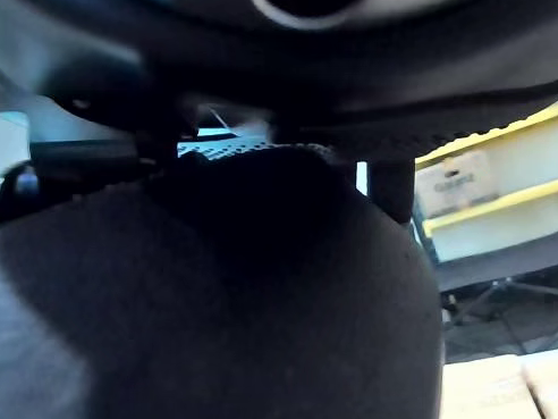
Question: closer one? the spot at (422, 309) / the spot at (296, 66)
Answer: spot at (296, 66)

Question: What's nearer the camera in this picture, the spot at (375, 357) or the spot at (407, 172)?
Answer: spot at (375, 357)

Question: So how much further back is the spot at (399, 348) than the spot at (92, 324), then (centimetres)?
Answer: 2.1

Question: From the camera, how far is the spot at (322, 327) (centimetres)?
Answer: 6.0

